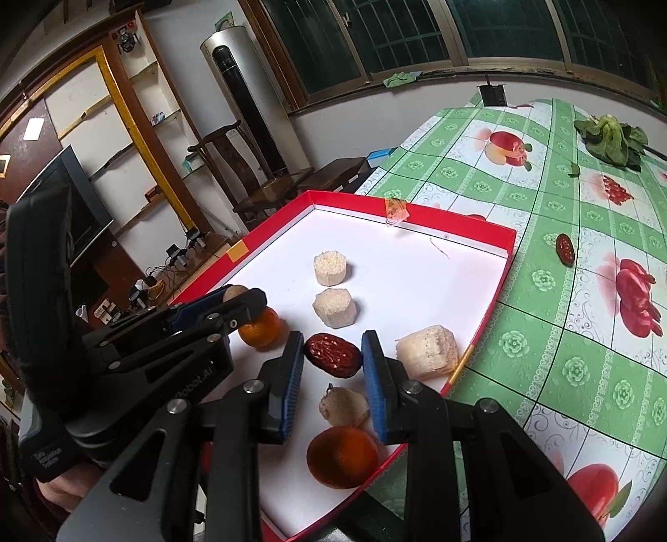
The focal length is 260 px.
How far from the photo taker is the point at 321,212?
329 millimetres

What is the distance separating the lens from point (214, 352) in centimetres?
9.7

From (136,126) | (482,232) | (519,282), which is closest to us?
(519,282)

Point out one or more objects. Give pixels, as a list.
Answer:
- loose red date [564,249]
- green fruit-print tablecloth [583,258]
- leafy green vegetable [611,139]

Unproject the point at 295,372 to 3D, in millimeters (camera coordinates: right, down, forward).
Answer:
(-13, 37, 91)

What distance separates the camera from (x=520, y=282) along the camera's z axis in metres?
0.160

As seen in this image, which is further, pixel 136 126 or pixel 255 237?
pixel 136 126

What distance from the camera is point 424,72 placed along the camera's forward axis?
1016 millimetres

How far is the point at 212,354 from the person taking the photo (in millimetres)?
97

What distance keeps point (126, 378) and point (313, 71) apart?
210.5 cm

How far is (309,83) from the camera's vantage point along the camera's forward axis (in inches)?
61.71

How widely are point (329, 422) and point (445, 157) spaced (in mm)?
341

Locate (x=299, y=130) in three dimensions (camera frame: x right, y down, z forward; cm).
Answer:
(-25.0, -117.9, 184.8)

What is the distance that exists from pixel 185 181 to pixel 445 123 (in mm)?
1831

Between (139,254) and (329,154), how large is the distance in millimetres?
1641

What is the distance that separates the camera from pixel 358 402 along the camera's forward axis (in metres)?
0.124

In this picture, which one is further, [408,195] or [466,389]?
[408,195]

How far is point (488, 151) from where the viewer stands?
0.920ft
